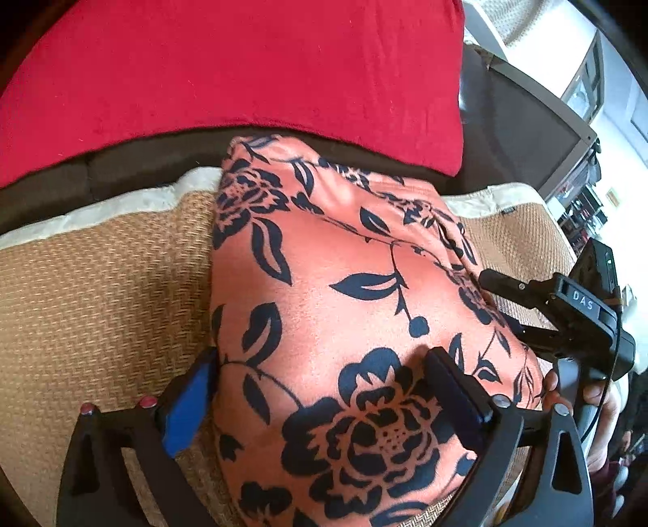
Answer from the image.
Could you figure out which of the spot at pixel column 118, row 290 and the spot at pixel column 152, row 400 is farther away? The spot at pixel column 118, row 290
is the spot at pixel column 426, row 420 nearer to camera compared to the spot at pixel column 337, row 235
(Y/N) Y
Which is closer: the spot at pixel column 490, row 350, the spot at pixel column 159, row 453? The spot at pixel column 159, row 453
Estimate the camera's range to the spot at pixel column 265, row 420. Around 81 mm
